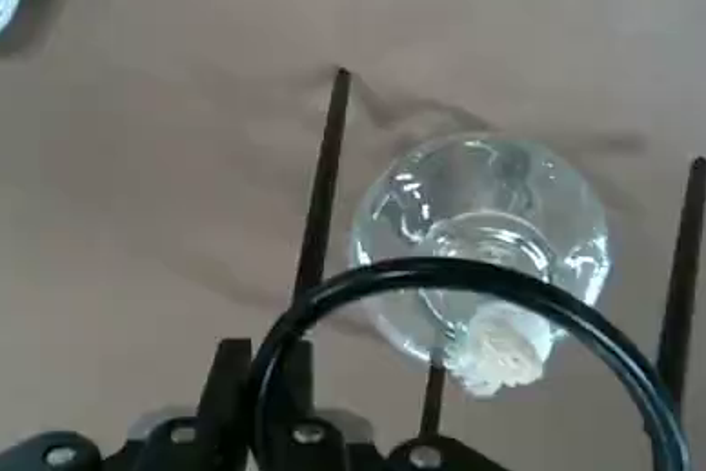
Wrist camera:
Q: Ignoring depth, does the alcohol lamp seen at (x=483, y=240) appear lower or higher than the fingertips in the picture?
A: higher
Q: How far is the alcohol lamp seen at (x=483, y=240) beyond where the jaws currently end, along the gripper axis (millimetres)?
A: 56 millimetres
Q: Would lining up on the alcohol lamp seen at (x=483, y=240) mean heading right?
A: yep
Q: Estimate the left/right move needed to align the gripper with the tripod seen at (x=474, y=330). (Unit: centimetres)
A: 4.5 centimetres right
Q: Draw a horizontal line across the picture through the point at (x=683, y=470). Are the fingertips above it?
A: yep
